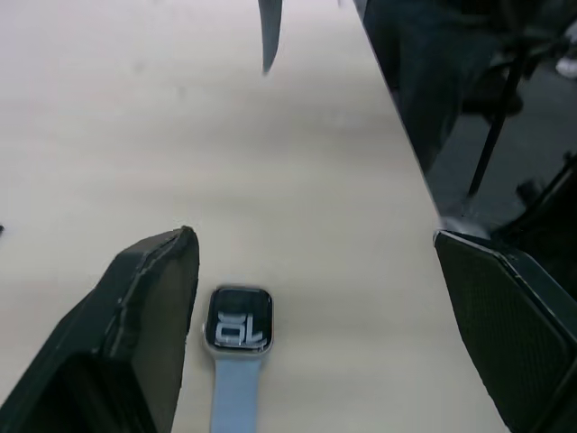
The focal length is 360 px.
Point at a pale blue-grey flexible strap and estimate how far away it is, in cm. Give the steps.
Position in the image: (235, 394)
Opposite edges: (214, 394), (256, 397)
Span in the image = √((256 - 214)² + (397 - 394)²) = 42 px
Actual span ≈ 2.0 cm
Distance from the camera = focal length · actual span / span in the image = 360 · 2.0 / 42 = 17.1 cm
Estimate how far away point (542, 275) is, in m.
0.069
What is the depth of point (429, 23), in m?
0.855
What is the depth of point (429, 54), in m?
0.886
